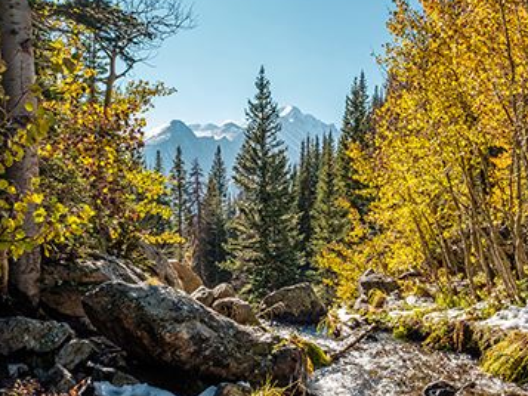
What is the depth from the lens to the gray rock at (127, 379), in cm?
523.8
